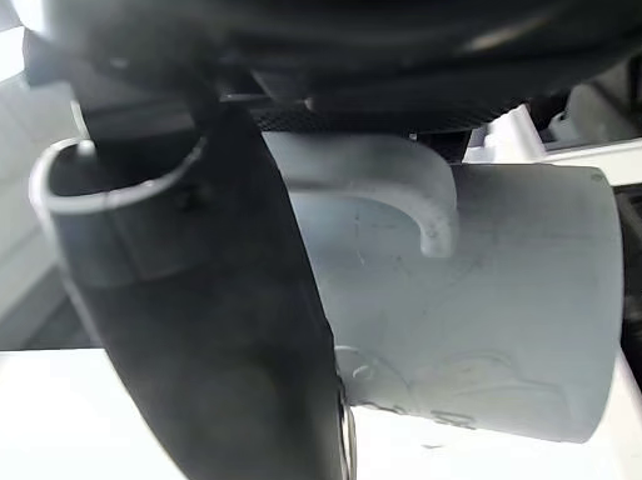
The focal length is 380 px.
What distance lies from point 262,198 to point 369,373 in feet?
0.16

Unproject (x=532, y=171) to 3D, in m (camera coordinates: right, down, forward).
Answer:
(0.050, -0.016, 0.085)

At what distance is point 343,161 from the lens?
0.247 feet

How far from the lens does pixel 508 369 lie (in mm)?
74

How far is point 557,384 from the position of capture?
0.238ft

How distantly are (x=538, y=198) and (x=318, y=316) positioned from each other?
0.190ft

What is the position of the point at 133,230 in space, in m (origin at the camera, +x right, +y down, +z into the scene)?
(-0.023, -0.001, 0.048)

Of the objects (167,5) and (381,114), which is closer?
(167,5)

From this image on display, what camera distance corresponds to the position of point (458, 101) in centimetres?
5.9

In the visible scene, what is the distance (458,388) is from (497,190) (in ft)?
0.15

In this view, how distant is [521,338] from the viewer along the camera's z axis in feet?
0.24

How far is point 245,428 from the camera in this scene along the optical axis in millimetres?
62

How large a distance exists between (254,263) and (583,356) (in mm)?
69

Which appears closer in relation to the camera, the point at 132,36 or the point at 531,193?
the point at 132,36

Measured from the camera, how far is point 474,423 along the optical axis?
0.257 ft

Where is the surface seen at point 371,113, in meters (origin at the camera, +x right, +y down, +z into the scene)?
(0.010, -0.025, 0.072)

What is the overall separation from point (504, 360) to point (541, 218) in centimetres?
3.2

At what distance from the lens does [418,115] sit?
0.07 meters

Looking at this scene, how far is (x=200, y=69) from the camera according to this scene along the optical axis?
0.05m

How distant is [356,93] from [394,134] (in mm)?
27
